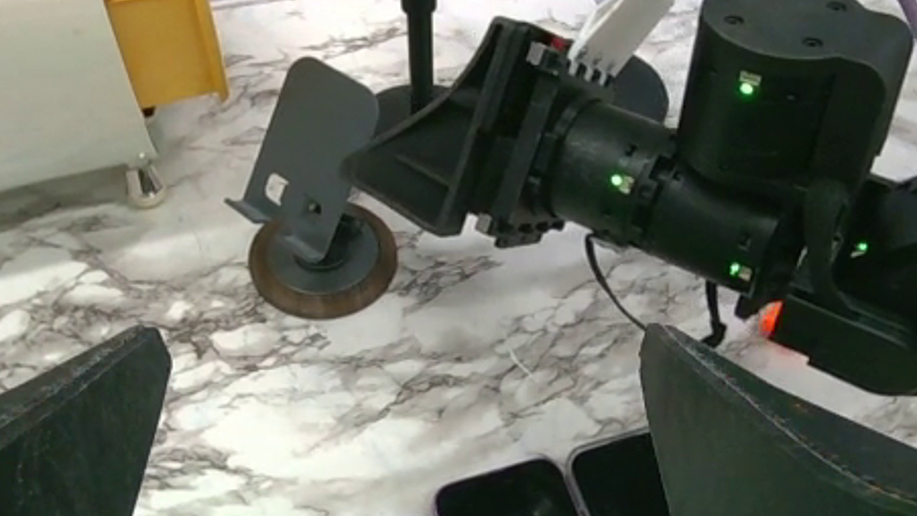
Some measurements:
Input: By how much, and which way, is the round holder at <348, 279> off to the side of the gripper?
Output: left 0.049 meters
